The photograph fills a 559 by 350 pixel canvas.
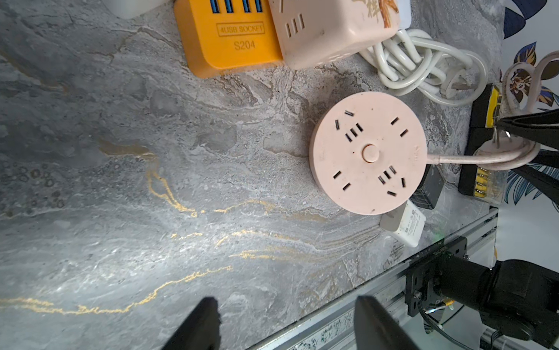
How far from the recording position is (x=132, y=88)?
160mm

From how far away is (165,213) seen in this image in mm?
179

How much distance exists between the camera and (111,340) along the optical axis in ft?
0.562

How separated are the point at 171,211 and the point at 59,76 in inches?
3.68

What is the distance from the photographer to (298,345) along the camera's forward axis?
0.865ft

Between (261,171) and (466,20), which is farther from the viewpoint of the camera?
(466,20)

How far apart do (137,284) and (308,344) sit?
18.6 cm

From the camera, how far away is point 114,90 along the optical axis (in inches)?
6.10

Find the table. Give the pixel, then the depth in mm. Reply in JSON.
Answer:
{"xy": [86, 189], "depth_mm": 153}

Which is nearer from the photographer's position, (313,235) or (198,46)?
(198,46)

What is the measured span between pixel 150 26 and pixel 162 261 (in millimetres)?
143

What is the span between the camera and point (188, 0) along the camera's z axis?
14.4 cm

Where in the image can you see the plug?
(490, 145)

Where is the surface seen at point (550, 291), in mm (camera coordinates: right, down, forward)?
(341, 137, 312)

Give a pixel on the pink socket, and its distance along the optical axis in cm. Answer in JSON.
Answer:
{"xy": [368, 152], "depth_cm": 23.1}

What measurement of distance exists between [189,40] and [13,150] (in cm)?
10.6

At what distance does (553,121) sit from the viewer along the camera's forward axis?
0.190m

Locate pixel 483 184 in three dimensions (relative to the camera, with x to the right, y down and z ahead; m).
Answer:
(0.361, 0.015, 0.439)

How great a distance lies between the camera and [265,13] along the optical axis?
17.1 centimetres

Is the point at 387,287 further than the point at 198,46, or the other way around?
the point at 387,287
